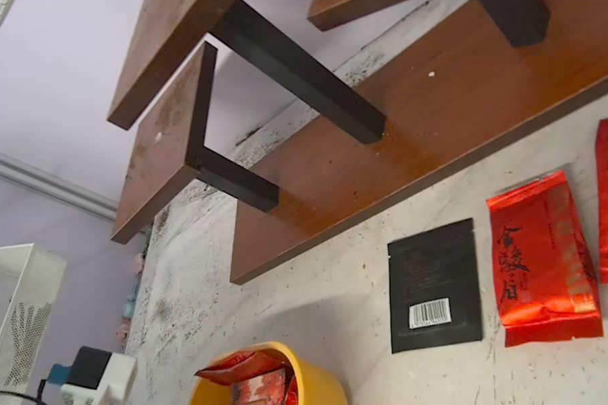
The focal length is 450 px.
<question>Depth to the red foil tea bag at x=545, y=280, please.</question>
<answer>Roughly 27.3cm.</answer>
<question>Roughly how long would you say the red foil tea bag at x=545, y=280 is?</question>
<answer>It measures roughly 10.2cm.</answer>
